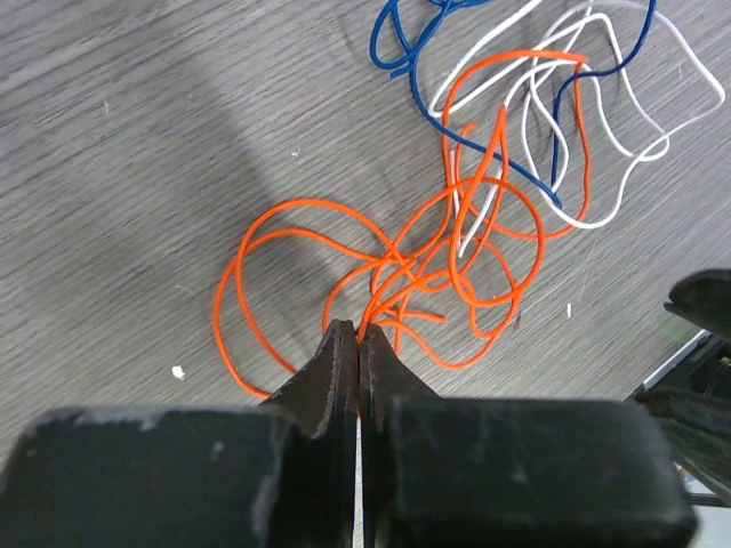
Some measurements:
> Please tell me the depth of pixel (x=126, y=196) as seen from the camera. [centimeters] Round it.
Approximately 13cm
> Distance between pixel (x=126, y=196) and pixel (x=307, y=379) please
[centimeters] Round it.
Approximately 8cm
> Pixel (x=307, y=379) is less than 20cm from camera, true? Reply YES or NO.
YES
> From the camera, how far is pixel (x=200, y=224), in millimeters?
Approximately 138mm
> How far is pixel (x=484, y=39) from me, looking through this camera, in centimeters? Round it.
Approximately 16cm
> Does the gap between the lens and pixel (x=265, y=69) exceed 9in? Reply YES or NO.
NO
